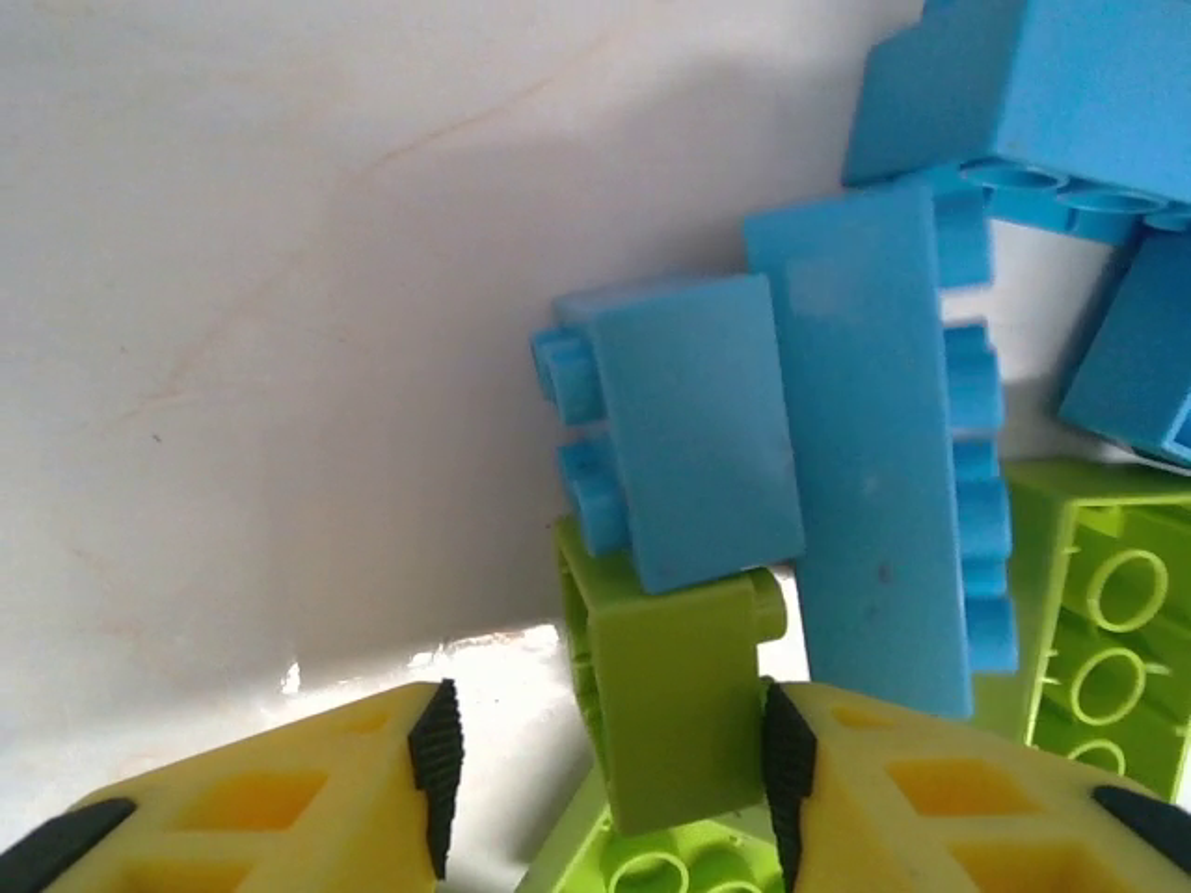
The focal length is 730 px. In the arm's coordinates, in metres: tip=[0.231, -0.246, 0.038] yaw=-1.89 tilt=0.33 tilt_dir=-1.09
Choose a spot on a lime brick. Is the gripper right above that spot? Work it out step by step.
Lime brick: at (661, 698)
Where the gripper would land: (608, 717)
Gap right in the picture ≈ 0.004 m
Gap up in the picture ≈ 0.007 m
Picture right, in the arm's axes = (cos(yaw), sin(yaw)) = (cos(-1.89), sin(-1.89)) = (-0.314, -0.949)
Picture up, in the arm's axes = (-sin(yaw), cos(yaw)) = (0.949, -0.314)
Move = gap right · picture right + gap up · picture up = 0.004 · (-0.314, -0.949) + 0.007 · (0.949, -0.314) = (0.005, -0.006) m
Target = tip + move = (0.231, -0.246) + (0.005, -0.006) = (0.236, -0.252) m
Distance to move = √(0.005² + (-0.006)²) = 0.008 m
Lined up (within 0.02 m)? 0.008 < 0.02, so yes
